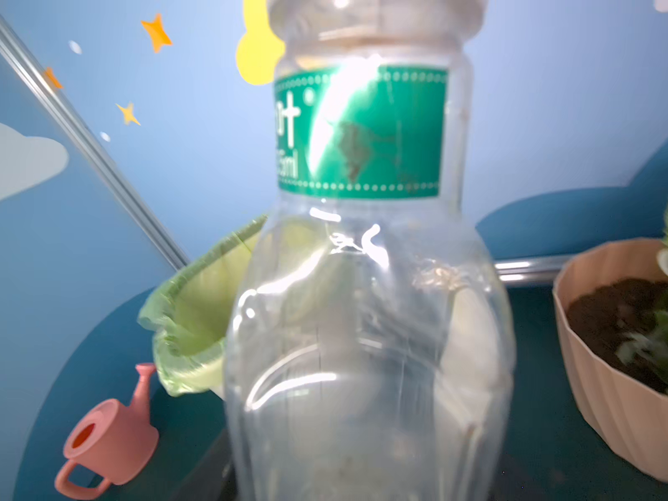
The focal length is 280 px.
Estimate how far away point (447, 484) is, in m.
0.063
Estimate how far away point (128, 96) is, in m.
0.564
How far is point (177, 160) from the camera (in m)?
0.627
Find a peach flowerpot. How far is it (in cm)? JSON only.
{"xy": [623, 408], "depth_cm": 26.6}
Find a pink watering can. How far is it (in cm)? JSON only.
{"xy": [111, 442], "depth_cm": 50.9}
